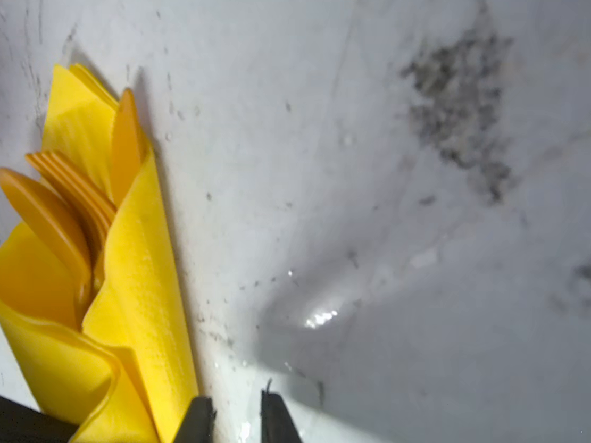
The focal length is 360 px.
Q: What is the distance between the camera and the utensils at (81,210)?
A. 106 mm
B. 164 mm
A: A
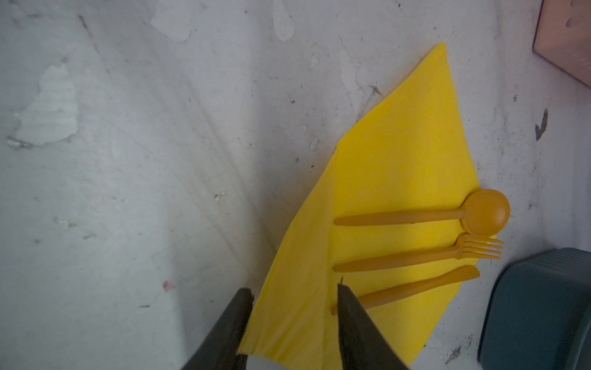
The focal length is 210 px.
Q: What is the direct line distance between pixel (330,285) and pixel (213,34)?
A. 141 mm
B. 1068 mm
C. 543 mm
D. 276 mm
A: A
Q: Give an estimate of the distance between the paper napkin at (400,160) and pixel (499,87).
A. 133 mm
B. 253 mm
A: A
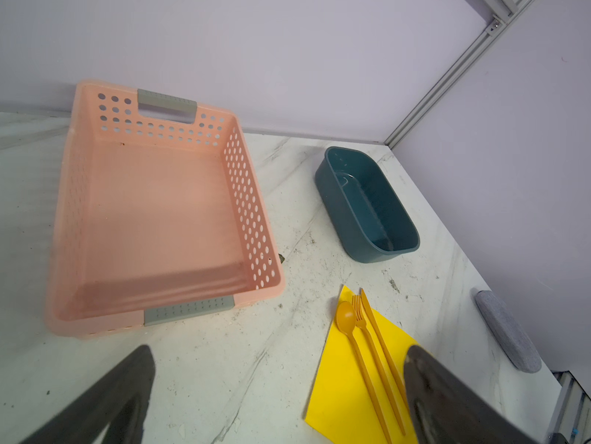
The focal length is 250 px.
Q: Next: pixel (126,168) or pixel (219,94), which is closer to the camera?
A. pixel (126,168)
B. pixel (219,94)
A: A
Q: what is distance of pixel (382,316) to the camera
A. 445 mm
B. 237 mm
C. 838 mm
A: A
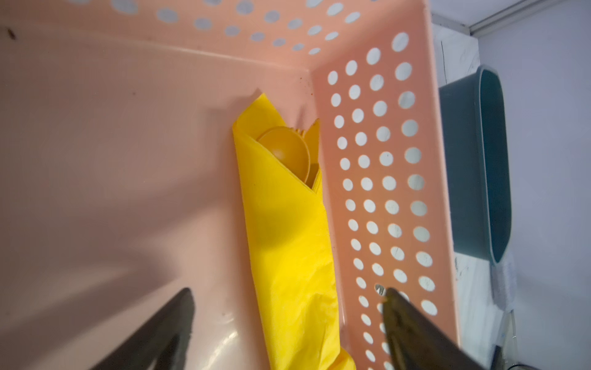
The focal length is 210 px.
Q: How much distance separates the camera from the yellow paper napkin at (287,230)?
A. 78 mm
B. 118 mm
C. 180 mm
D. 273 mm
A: B
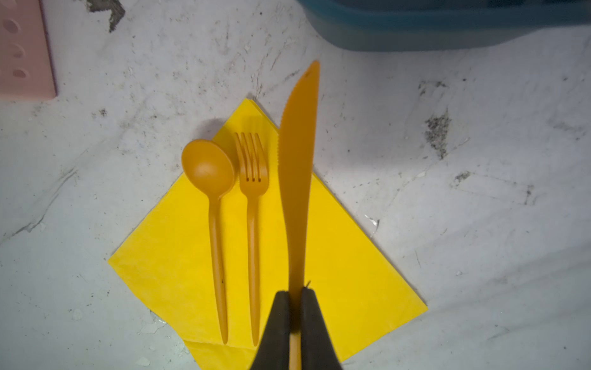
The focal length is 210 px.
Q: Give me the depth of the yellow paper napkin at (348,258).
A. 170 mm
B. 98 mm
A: A
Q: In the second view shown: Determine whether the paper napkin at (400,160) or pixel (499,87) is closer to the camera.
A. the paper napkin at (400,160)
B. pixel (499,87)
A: A
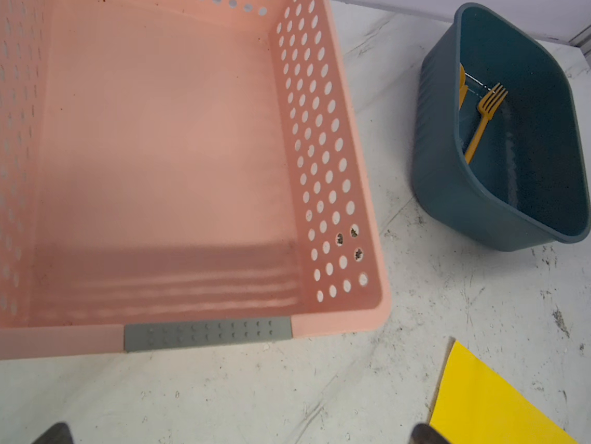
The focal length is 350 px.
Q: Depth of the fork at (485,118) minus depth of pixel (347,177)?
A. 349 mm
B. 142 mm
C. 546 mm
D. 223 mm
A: D
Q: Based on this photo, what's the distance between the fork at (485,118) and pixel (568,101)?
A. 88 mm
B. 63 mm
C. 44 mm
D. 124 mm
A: A
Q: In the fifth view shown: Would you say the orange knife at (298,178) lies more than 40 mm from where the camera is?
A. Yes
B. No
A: A
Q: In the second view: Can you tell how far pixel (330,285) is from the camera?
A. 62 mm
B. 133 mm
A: B
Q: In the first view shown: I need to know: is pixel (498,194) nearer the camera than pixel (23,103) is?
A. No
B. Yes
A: B
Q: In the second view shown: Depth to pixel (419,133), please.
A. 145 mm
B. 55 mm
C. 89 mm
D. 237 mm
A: A
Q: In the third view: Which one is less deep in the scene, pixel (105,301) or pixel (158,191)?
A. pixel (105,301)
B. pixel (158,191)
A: A
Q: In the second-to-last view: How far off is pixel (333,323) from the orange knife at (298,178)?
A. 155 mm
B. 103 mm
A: A
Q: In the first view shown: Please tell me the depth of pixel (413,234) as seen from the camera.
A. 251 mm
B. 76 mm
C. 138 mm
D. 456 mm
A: B
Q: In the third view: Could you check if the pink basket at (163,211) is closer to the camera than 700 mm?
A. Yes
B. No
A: A
